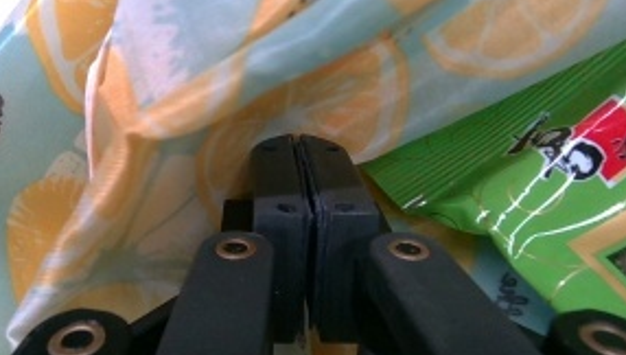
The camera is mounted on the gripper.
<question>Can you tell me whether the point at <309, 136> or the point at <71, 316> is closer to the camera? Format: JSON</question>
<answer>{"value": "point at <71, 316>"}</answer>
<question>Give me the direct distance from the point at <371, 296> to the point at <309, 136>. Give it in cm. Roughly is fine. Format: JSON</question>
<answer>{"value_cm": 4}</answer>
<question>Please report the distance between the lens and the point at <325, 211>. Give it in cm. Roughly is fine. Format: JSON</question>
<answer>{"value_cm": 8}</answer>
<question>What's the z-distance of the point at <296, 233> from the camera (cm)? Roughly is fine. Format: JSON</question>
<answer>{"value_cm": 8}</answer>
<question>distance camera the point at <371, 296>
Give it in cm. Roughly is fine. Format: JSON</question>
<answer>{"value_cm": 7}</answer>
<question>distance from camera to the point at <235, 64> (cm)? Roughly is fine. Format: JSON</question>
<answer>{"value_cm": 8}</answer>
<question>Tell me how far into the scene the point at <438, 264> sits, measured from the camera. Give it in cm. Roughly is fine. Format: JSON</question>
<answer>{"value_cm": 7}</answer>
